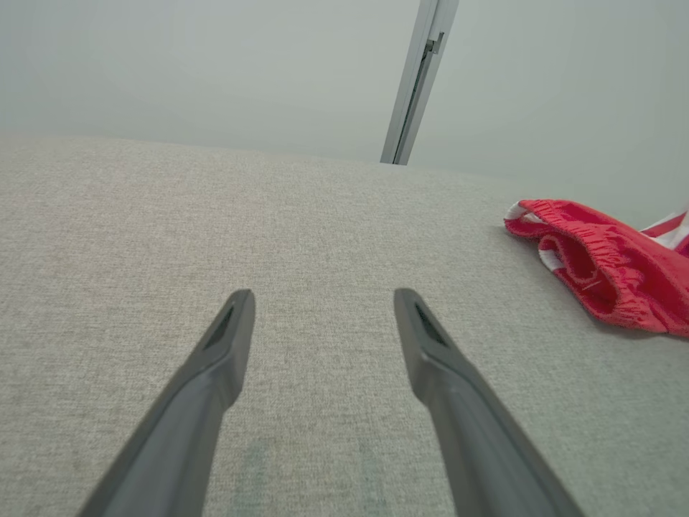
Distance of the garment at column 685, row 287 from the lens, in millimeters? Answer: ~236 millimeters.
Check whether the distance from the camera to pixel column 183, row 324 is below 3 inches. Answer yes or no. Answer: No.
